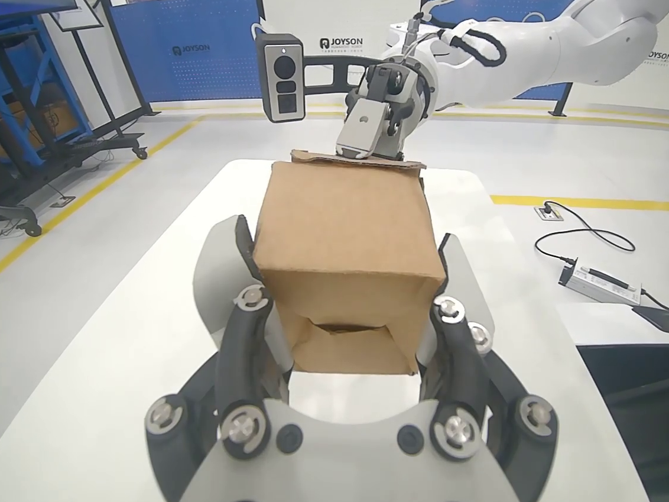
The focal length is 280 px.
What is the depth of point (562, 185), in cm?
178.0
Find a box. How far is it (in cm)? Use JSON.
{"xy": [348, 259], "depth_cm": 9.6}
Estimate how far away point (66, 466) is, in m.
0.215
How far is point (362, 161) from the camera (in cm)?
13.9
